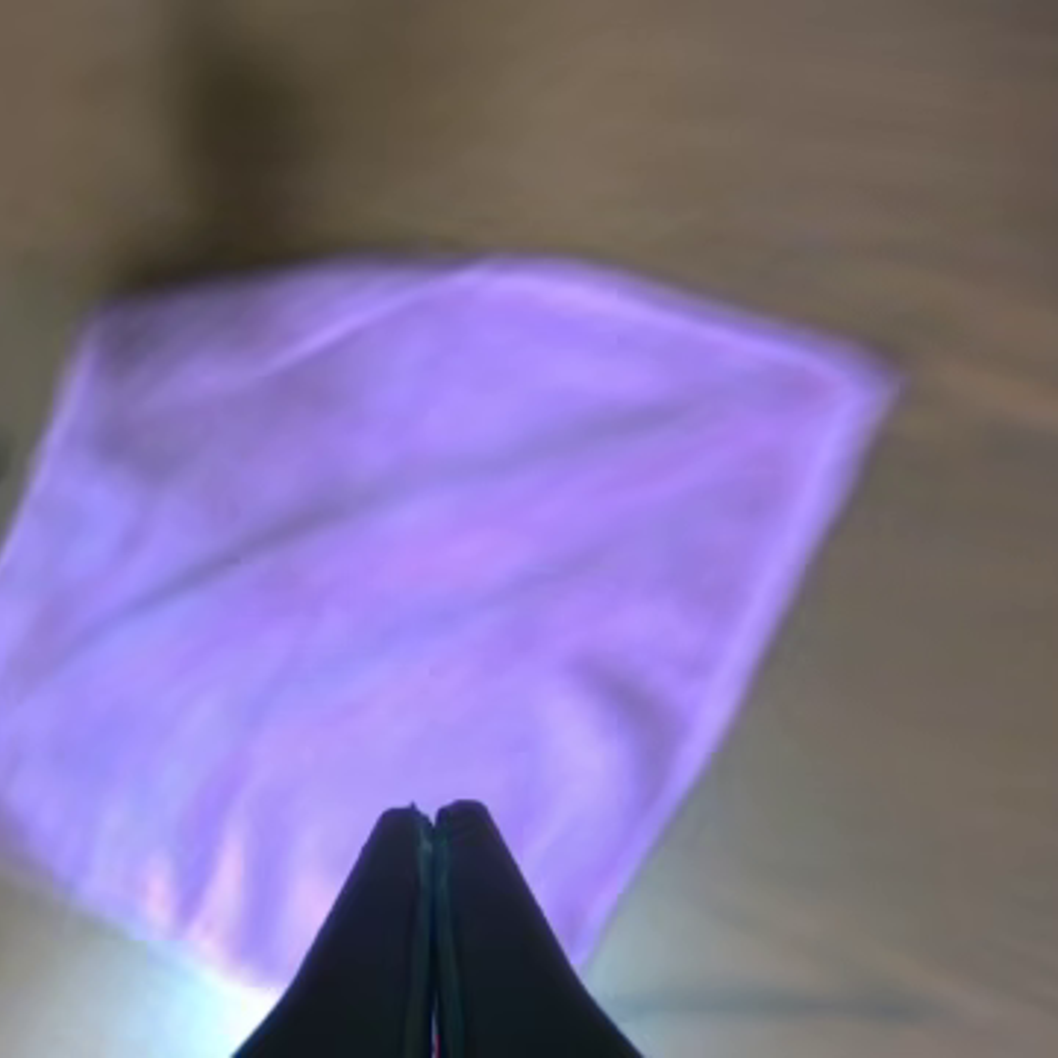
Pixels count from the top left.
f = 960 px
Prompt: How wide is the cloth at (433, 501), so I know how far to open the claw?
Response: Probably around 29.0cm.

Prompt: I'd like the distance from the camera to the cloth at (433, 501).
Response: I'd say 35.1cm.

